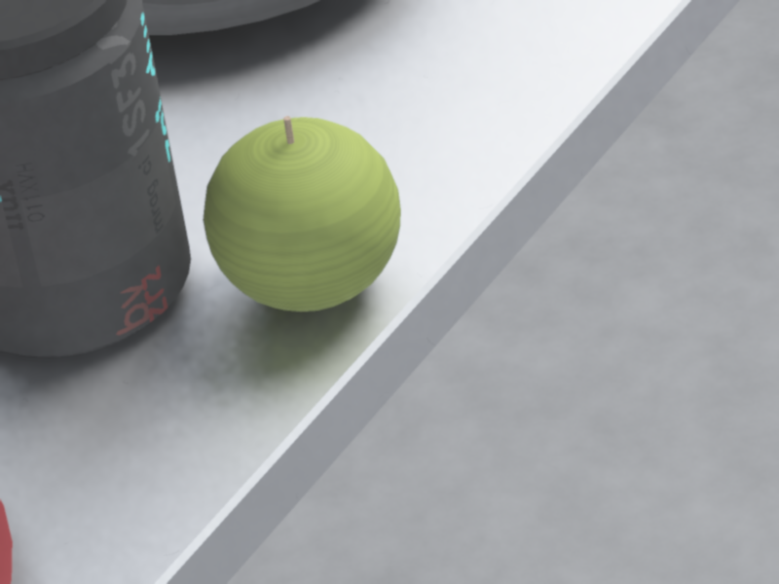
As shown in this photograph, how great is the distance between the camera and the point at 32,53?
0.87 metres

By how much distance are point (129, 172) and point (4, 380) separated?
9.1 centimetres

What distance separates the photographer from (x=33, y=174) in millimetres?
899

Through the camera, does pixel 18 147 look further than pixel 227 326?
No

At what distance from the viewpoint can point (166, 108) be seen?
1.06 m

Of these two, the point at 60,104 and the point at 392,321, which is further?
the point at 392,321

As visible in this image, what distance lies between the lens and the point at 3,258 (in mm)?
923

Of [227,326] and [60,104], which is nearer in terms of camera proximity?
[60,104]

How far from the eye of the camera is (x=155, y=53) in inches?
43.08

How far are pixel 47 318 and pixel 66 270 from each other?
23mm

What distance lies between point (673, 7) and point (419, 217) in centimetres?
15.8

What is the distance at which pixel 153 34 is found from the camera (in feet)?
3.50

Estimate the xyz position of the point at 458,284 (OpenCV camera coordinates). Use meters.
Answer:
(0.025, -0.003, 0.985)

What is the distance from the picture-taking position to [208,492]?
0.90m

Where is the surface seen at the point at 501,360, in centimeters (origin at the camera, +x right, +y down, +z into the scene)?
(9.5, 5.8, 231.1)

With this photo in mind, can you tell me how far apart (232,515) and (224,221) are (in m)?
0.10

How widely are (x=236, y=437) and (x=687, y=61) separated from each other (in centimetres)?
174.7

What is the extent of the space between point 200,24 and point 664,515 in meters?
1.15

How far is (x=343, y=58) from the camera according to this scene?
107.8cm

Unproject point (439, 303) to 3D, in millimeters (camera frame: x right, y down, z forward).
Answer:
(18, 4, 977)

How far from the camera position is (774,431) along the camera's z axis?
2212 millimetres
